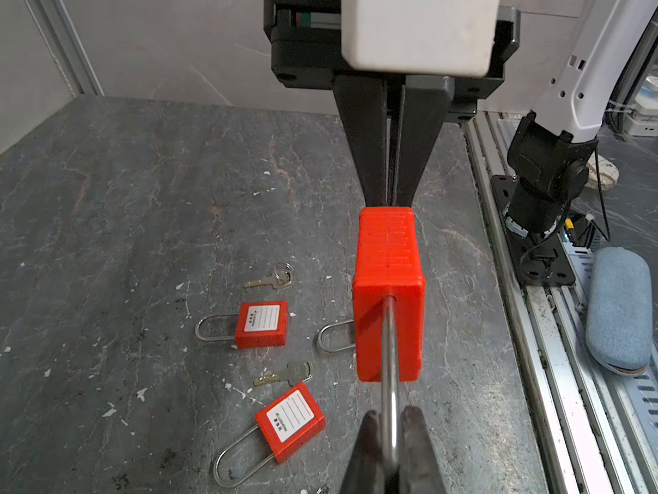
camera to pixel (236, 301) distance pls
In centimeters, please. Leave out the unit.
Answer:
42.5
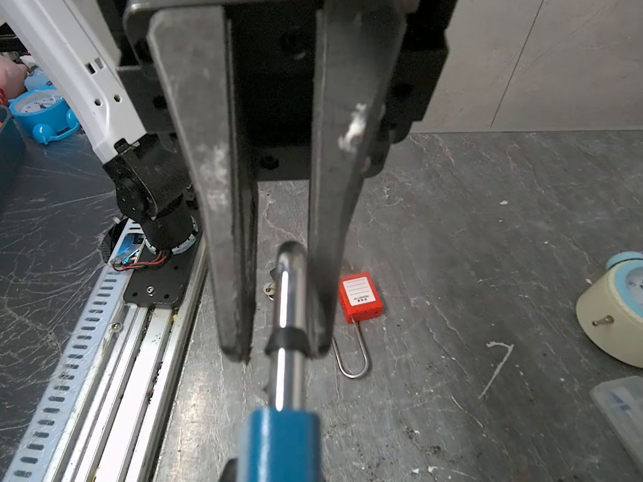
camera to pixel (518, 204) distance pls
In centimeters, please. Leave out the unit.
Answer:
51.8
